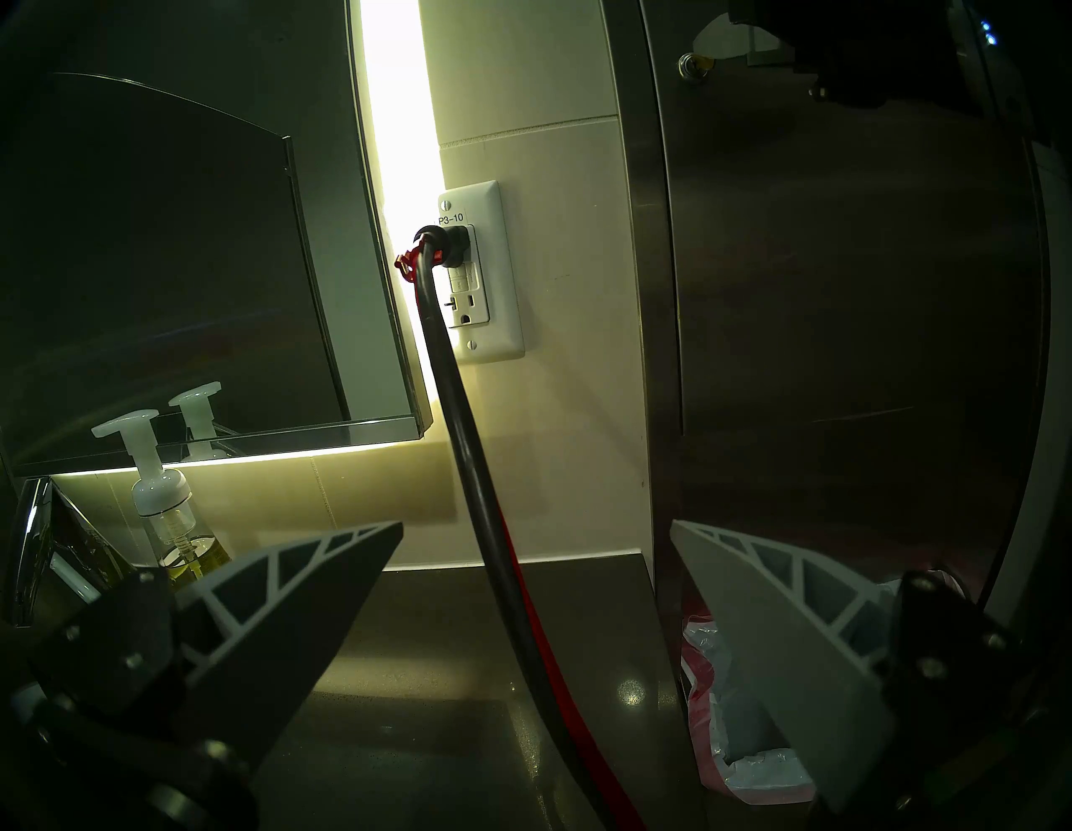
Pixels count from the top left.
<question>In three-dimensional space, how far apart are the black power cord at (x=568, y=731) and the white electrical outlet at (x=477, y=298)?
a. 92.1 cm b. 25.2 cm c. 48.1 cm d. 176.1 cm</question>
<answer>b</answer>
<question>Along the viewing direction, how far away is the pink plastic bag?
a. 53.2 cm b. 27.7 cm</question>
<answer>b</answer>
